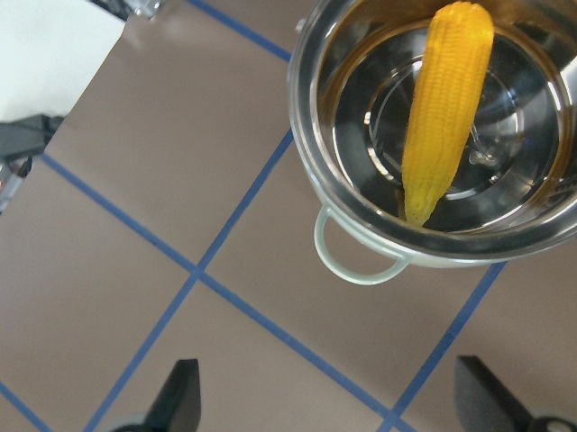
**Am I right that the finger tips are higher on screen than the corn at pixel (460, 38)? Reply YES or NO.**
NO

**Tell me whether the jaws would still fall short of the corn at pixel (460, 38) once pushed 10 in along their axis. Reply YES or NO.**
NO

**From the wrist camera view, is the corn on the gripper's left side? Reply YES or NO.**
NO

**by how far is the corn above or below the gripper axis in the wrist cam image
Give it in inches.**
7.0 in up

